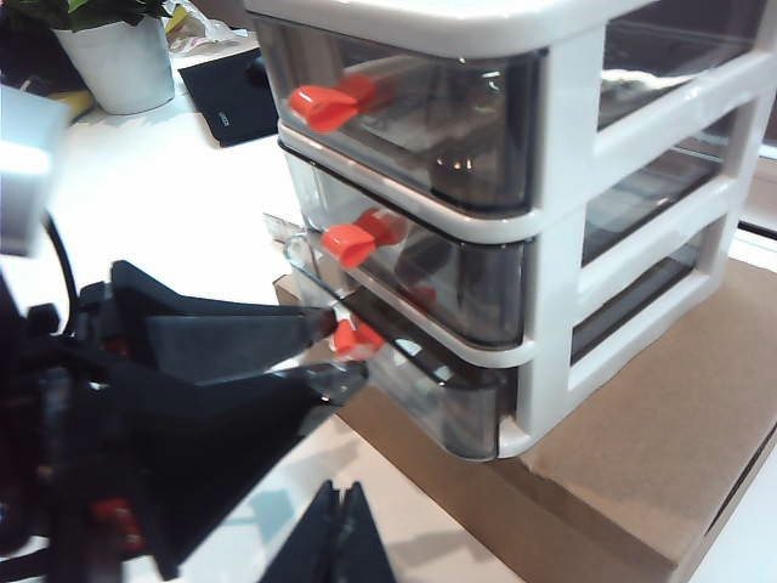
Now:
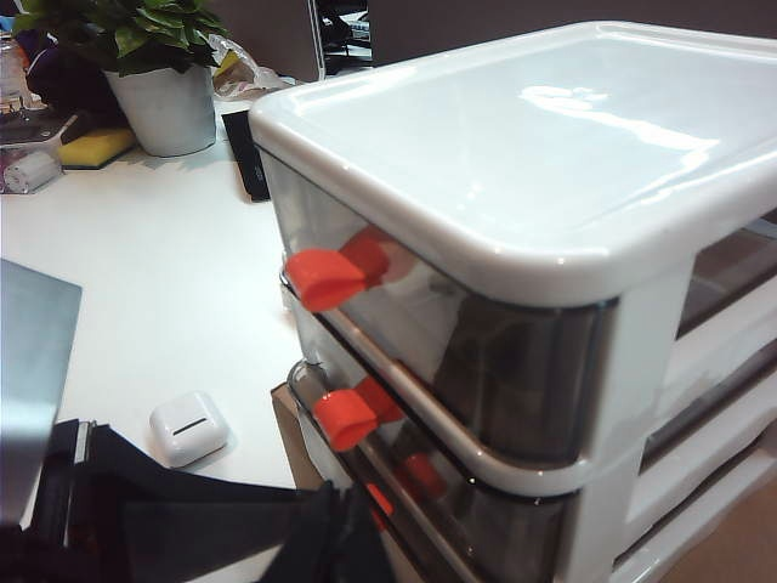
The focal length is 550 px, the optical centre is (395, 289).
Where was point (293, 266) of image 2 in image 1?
[296, 100]
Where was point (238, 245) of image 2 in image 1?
[213, 187]
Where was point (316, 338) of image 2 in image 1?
[313, 194]
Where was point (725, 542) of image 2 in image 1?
[667, 341]
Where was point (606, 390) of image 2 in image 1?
[548, 138]
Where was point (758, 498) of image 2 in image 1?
[694, 309]
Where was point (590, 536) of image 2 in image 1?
[549, 289]
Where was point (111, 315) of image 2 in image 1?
[99, 258]
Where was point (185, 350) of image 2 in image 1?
[177, 281]
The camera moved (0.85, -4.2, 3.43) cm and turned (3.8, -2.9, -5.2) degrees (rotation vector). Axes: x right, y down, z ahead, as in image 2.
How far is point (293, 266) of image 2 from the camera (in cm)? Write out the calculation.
Same point in image 1: (296, 100)
Lens distortion: small
With the camera's turn undone = (296, 100) rotated by (-3.8, 2.9, 5.2) degrees = (342, 134)
Parallax in y = 134 − 266 = -132 px
Pixels from centre = 134 − 289 = -155 px
Depth = (focal length × move down − pixels from centre × move ahead) ÷ parallax = (550 × (-4.2) − (-155) × 3.43) ÷ (-132) = (-2310 − (-531.65)) ÷ (-132) = -1778.35 ÷ (-132) = 13.5 cm
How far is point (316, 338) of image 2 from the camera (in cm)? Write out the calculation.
Same point in image 1: (313, 194)
Lens distortion: small
With the camera's turn undone = (313, 194) rotated by (-3.8, 2.9, 5.2) degrees = (349, 226)
Parallax in y = 226 − 338 = -112 px
Pixels from centre = 226 − 289 = -63 px
Depth = (focal length × move down − pixels from centre × move ahead) ÷ parallax = (550 × (-4.2) − (-63) × 3.43) ÷ (-112) = (-2310 − (-216.09)) ÷ (-112) = -2093.91 ÷ (-112) = 18.7 cm
